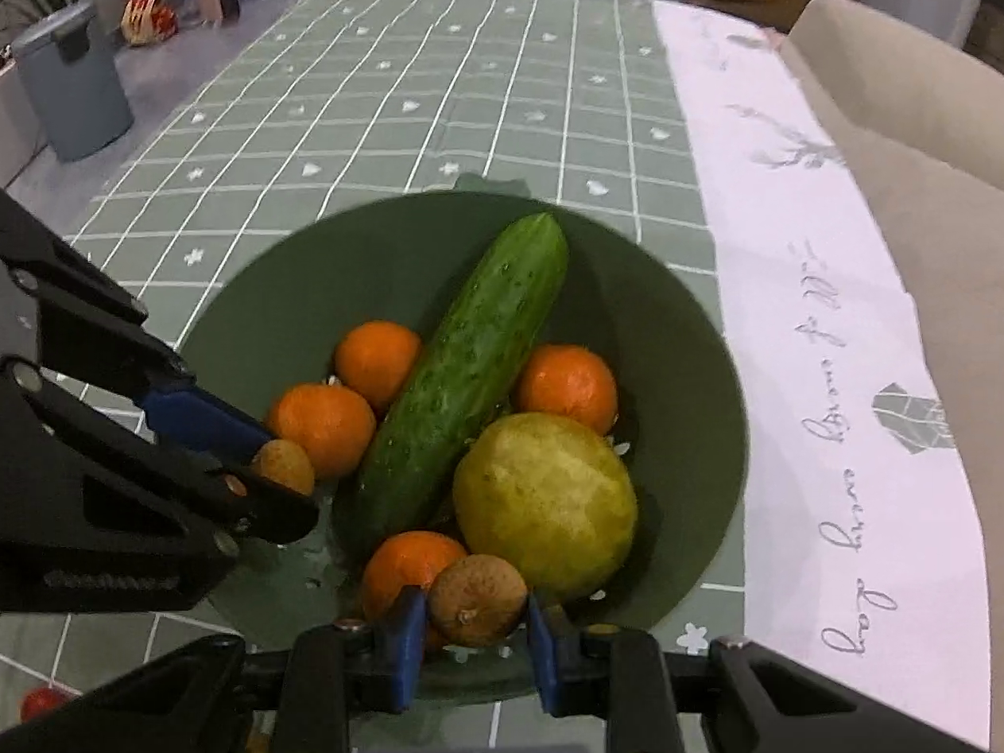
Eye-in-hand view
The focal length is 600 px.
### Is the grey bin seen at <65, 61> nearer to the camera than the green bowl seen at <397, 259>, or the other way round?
the green bowl

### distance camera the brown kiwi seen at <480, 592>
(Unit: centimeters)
13.8 centimeters

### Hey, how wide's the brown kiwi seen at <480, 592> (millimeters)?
23 millimeters

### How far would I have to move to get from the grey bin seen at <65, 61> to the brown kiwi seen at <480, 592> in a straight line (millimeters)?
1574 millimeters

